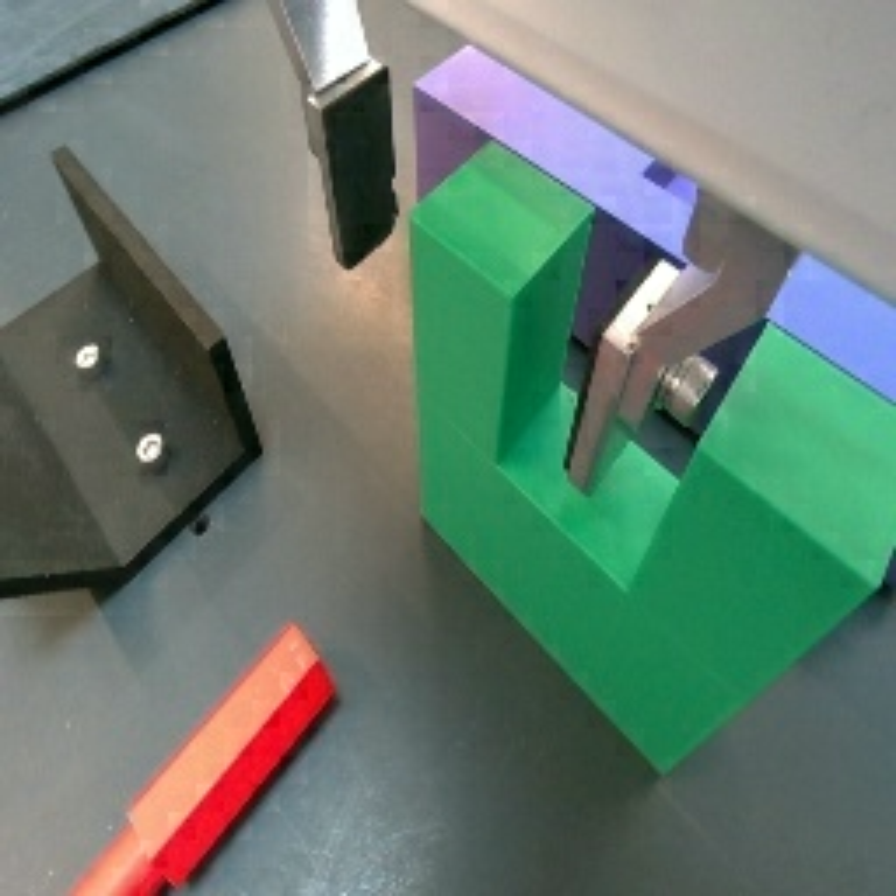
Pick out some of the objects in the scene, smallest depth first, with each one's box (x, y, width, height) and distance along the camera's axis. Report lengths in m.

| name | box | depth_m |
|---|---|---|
| green U-shaped block | [413, 147, 483, 623] | 0.119 |
| red plastic stick | [74, 626, 262, 270] | 0.145 |
| purple block | [770, 256, 126, 146] | 0.171 |
| black angled bracket | [0, 147, 262, 451] | 0.215 |
| purple block | [413, 49, 280, 294] | 0.226 |

